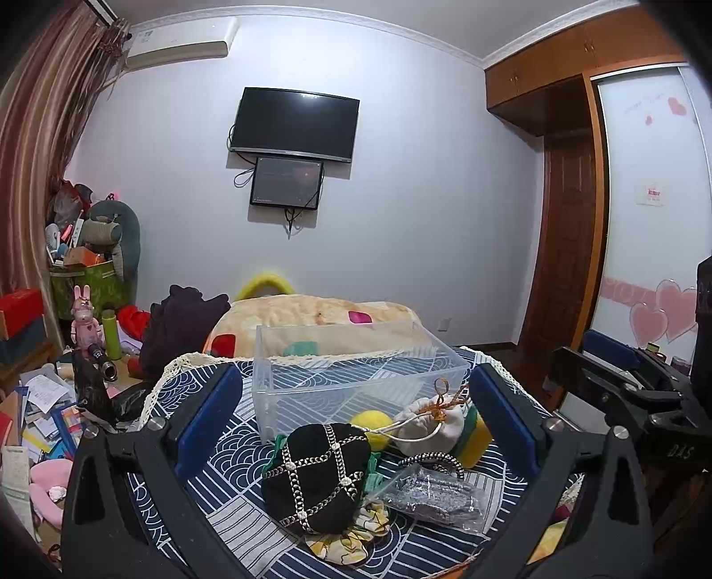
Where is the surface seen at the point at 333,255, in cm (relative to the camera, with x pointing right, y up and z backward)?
(-13.7, 20.2, -167.6)

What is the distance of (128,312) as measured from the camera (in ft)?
2.710

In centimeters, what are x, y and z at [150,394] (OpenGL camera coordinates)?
(-30.4, -15.7, -29.7)

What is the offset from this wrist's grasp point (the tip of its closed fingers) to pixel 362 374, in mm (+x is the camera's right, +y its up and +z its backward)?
(10, -99, -278)

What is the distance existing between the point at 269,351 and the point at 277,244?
127.5 cm

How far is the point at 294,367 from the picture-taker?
41.4 centimetres

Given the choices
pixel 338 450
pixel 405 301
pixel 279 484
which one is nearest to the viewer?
pixel 279 484

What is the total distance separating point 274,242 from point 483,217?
5.028 feet

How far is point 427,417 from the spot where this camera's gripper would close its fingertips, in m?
0.148

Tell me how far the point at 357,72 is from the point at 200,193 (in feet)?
4.207

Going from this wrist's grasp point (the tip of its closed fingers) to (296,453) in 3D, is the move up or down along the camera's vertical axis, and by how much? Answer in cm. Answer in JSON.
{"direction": "down", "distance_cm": 10.2}

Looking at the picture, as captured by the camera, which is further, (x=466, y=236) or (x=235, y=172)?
(x=466, y=236)

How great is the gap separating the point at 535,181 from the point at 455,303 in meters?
1.414

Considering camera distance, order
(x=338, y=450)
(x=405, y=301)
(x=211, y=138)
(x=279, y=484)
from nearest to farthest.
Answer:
(x=279, y=484), (x=338, y=450), (x=211, y=138), (x=405, y=301)

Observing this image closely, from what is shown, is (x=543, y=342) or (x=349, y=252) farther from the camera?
(x=543, y=342)

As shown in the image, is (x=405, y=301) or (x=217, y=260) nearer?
(x=217, y=260)

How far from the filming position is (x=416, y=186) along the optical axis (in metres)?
1.708

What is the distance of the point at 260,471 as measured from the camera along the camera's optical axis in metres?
0.215

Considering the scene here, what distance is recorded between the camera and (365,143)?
1.554 m

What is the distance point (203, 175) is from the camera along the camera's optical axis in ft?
4.418

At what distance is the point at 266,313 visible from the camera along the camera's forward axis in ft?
2.708

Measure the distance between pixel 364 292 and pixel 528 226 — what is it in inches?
63.89

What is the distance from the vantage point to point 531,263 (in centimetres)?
211.1

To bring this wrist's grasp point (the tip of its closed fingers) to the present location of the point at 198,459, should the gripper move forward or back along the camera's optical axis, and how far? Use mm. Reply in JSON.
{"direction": "back", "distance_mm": 64}

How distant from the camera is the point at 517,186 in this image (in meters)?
1.931

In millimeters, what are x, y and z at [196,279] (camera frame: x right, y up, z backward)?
(-981, 52, -1482)

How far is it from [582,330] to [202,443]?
1550 millimetres
